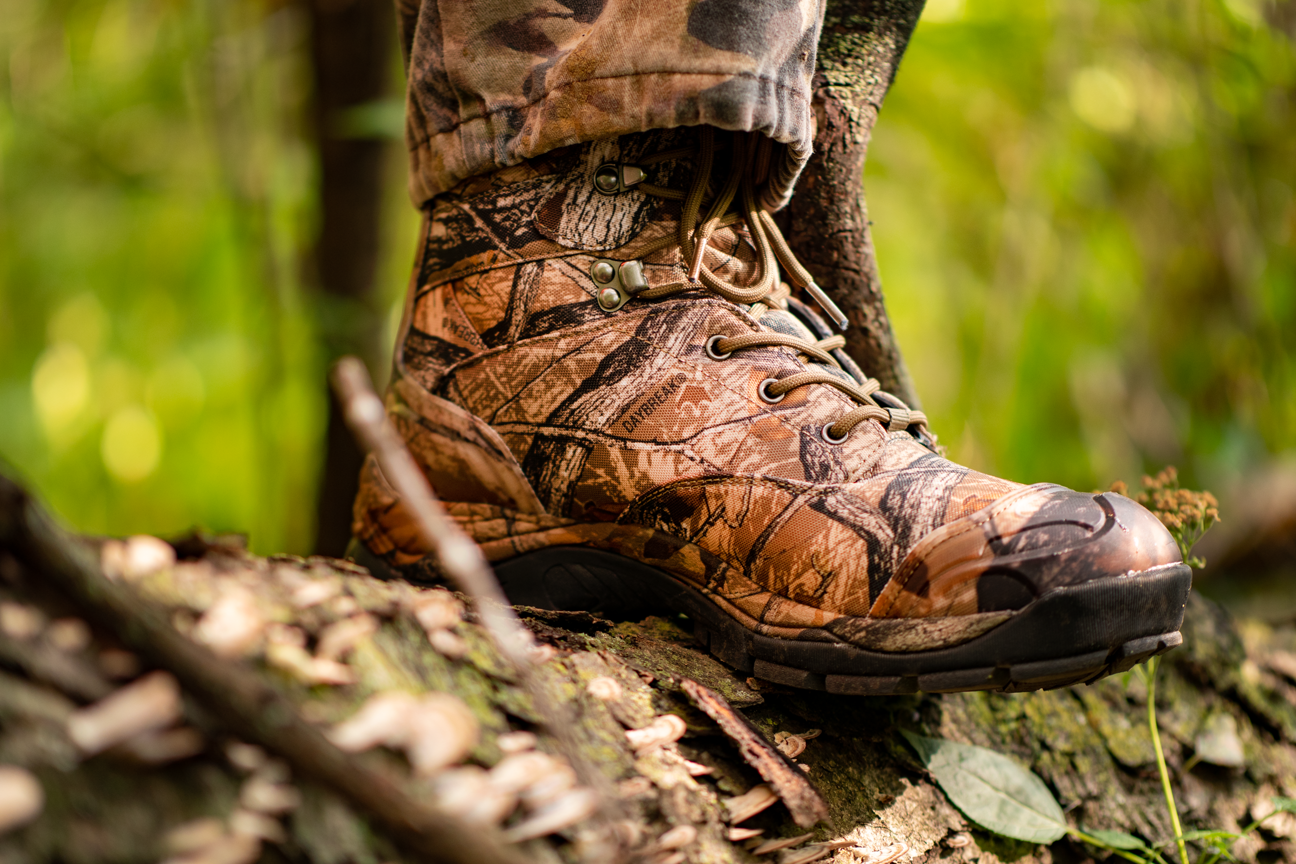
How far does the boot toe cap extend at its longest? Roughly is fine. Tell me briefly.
Around 0.10 m, longest side.
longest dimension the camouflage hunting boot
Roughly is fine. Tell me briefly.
around 0.32 m
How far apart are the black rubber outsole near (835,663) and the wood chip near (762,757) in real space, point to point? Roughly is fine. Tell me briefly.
They're about 0.05 m apart.
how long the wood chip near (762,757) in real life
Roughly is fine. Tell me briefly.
Around 0.06 m long.
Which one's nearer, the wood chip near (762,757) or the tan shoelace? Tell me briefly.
That's the wood chip.
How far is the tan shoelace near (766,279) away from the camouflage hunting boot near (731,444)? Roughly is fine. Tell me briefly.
roughly 0.08 m
